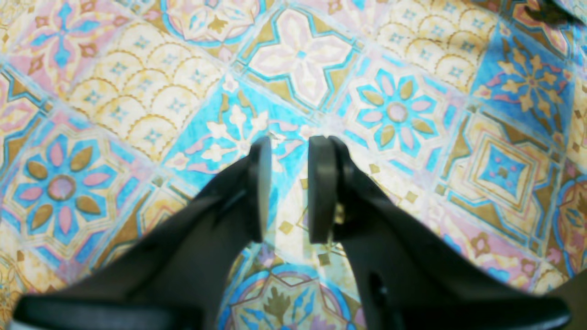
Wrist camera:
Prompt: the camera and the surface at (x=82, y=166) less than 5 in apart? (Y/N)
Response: N

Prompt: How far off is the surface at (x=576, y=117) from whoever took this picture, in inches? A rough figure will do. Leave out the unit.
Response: 8

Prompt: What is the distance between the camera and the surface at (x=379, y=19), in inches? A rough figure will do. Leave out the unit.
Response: 9

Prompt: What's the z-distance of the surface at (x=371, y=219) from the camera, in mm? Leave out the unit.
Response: 76

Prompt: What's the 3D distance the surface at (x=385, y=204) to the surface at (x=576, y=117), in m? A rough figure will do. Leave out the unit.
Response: 0.25

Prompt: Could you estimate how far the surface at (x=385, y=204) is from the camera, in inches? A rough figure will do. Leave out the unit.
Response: 3

